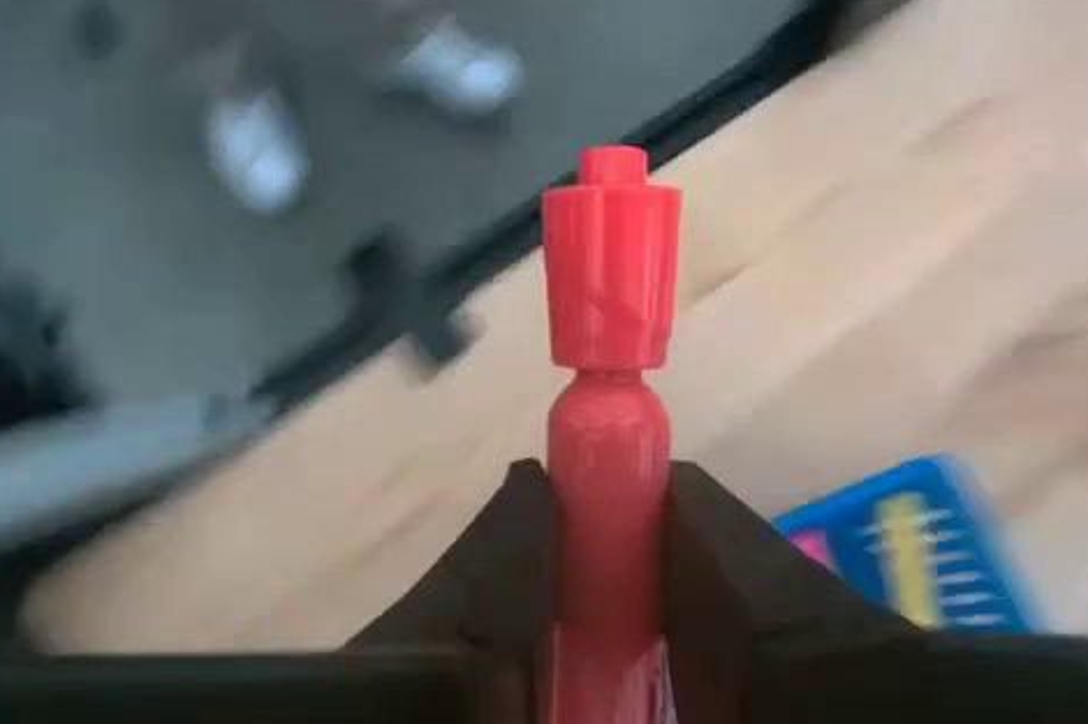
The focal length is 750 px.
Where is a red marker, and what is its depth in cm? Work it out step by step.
Pixel: (609, 216)
Edge pixels: (549, 463), (667, 464)
Size in pixels = √((667 − 549)² + (464 − 463)²) = 118 px
Actual size ≈ 1.5 cm
Distance = focal length × actual size / size in pixels = 750 × 1.5 / 118 = 9.5 cm
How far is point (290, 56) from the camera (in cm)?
32.3
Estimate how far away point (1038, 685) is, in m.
0.04
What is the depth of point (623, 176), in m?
0.09
